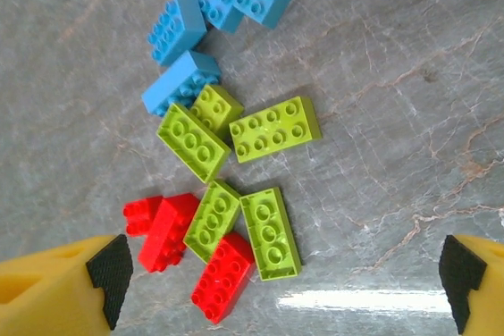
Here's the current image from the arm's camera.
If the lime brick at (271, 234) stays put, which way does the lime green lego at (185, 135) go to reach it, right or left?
right
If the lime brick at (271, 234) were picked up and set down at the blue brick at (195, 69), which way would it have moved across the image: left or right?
left
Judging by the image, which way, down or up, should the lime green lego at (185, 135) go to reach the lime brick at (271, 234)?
down
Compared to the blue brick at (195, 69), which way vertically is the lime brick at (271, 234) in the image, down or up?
down
